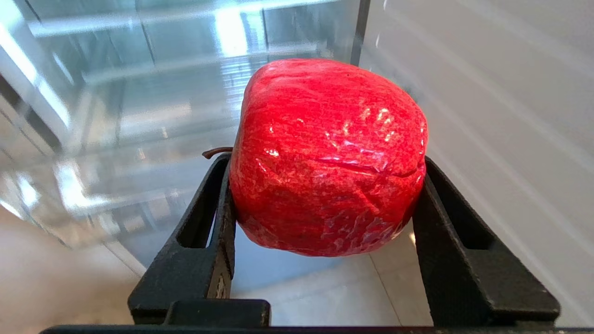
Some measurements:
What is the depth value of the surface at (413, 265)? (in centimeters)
roughly 124.2 cm
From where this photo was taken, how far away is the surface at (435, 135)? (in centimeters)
roughly 37.3 cm
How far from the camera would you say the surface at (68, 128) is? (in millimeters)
roughly 511 mm
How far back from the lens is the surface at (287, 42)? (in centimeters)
roughly 57.3 cm
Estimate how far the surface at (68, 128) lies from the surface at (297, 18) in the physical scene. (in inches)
roughly 17.5 in
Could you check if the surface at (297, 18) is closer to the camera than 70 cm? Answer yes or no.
yes
